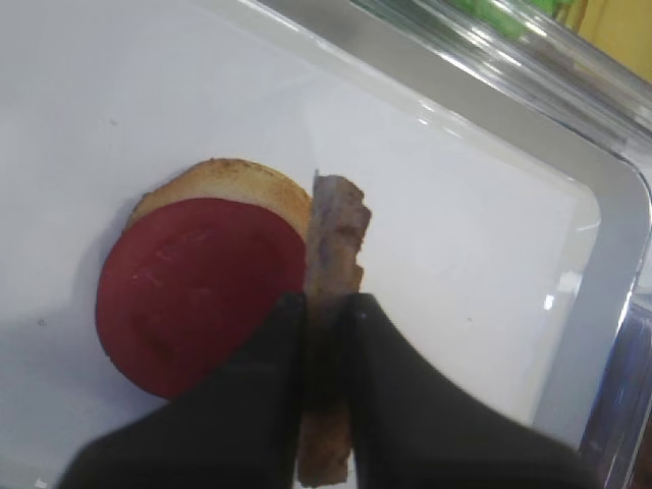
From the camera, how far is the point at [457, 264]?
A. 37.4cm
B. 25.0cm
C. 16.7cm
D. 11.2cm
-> B. 25.0cm
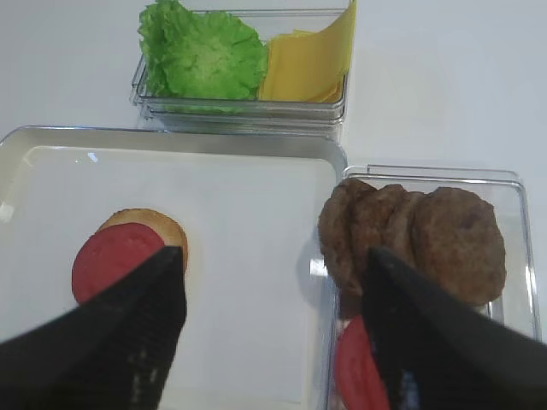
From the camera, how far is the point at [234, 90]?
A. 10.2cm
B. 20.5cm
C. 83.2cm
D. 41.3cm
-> D. 41.3cm
